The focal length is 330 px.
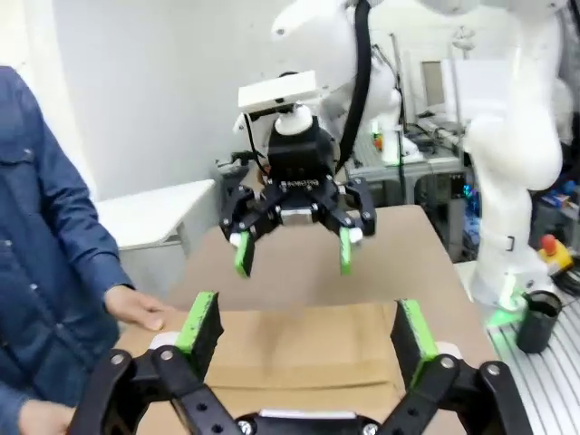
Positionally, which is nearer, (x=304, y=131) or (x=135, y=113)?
(x=304, y=131)

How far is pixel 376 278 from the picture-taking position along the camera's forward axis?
0.590 m

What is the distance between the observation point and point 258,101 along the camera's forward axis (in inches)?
11.91

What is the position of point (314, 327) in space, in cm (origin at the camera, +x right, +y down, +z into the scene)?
(2.8, 11.8, 35.6)

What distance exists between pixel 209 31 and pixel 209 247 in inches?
110.15

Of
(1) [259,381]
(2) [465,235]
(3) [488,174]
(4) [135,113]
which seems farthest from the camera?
(4) [135,113]

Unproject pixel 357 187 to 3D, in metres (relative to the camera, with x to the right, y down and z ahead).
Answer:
(0.067, -0.035, 0.322)

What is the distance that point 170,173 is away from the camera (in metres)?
2.545

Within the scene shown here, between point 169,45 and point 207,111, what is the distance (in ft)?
2.572

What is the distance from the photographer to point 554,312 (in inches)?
18.26

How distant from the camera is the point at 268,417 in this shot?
81mm

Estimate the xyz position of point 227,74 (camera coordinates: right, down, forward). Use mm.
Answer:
(-618, -1443, 2961)

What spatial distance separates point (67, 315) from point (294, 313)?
43.7cm

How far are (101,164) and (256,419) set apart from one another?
2.041 m

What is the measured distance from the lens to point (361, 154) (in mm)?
1897

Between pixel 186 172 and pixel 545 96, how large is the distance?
2.747 meters

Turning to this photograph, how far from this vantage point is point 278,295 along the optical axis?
59.9cm

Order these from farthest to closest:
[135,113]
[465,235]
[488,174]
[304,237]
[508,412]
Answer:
1. [135,113]
2. [465,235]
3. [304,237]
4. [488,174]
5. [508,412]

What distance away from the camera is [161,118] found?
245.0 centimetres

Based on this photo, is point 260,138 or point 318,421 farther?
point 260,138

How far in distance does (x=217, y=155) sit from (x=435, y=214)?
227.0 centimetres

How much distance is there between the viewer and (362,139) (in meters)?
2.239

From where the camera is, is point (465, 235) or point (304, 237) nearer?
point (304, 237)
